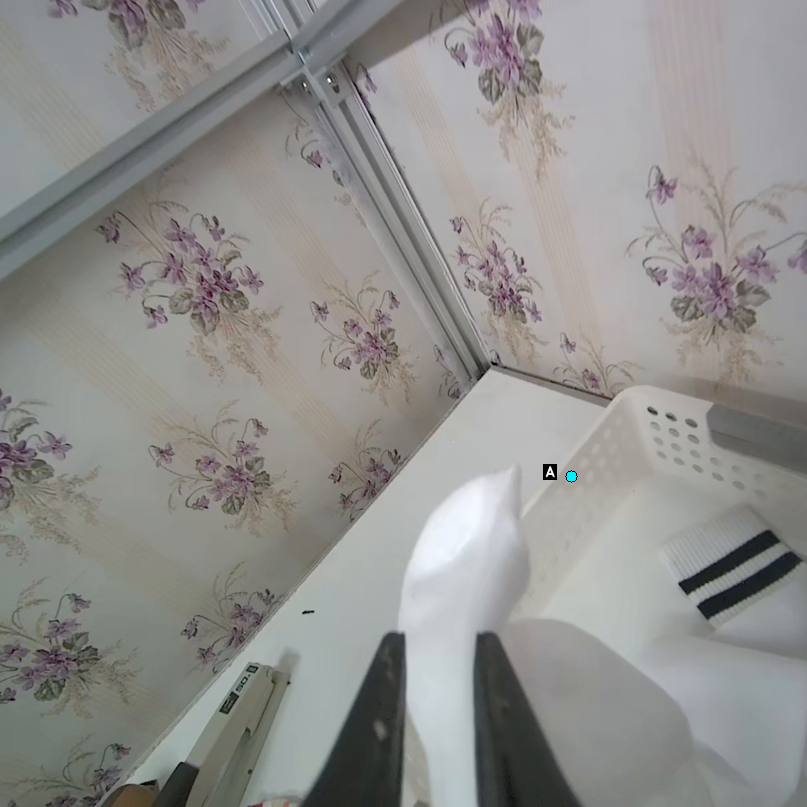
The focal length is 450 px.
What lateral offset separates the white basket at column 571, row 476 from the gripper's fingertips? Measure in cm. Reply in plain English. Should be 10.4 centimeters right.
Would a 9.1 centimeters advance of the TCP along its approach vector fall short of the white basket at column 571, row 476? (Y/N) Y
